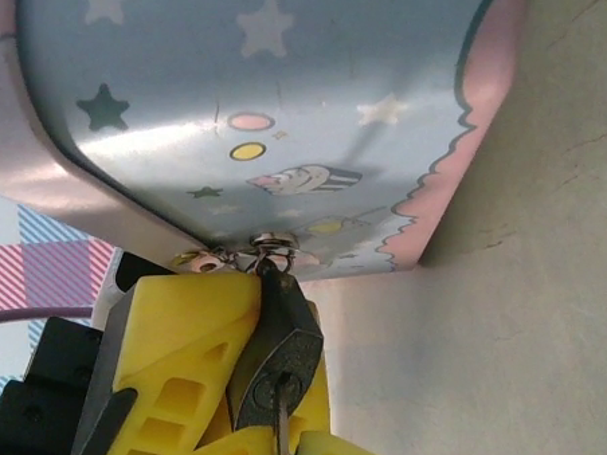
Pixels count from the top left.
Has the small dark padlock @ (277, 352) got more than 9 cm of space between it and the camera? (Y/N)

Y

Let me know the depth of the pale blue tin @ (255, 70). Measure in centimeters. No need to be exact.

7 cm

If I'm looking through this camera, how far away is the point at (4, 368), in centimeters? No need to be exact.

67 cm

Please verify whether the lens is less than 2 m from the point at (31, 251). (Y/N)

Y

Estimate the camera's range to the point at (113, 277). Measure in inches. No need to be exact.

8 in

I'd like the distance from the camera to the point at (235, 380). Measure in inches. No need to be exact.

5 in

